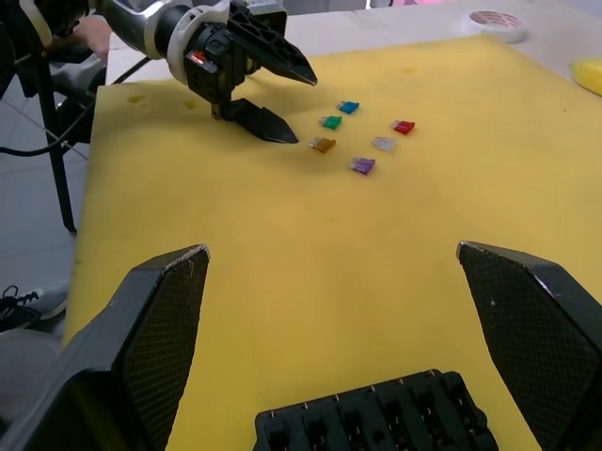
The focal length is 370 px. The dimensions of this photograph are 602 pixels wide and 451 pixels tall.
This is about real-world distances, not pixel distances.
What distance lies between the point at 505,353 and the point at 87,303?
21.7 centimetres

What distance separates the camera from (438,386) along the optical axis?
0.156m

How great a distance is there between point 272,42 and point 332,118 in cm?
9.3

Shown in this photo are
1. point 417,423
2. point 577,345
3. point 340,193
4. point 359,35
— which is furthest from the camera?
point 359,35

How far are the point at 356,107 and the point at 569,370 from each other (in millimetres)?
335

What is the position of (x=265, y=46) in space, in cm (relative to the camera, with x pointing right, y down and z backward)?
(-2.9, -13.6, -28.2)

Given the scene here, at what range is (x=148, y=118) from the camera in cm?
33.9

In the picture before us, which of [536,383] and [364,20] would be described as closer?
[536,383]

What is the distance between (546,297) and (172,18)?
1.087 ft

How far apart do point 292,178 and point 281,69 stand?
0.084 m

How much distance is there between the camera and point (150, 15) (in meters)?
0.302

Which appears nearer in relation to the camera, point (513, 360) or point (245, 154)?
point (513, 360)

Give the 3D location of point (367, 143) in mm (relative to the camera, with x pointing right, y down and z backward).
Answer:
(56, -71, -325)

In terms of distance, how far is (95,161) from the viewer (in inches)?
11.96

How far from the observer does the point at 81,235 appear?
25.2cm

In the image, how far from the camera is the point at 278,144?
0.318m

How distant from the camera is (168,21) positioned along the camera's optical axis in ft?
0.988

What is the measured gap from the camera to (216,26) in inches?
11.41

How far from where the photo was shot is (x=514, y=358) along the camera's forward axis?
0.262 feet

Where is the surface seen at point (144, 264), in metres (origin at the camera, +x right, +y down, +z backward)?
(-0.034, 0.009, -0.078)

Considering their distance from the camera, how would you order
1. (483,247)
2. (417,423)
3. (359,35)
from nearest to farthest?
(483,247) → (417,423) → (359,35)

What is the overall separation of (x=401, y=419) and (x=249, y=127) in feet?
0.844

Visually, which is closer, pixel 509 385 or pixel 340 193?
pixel 509 385
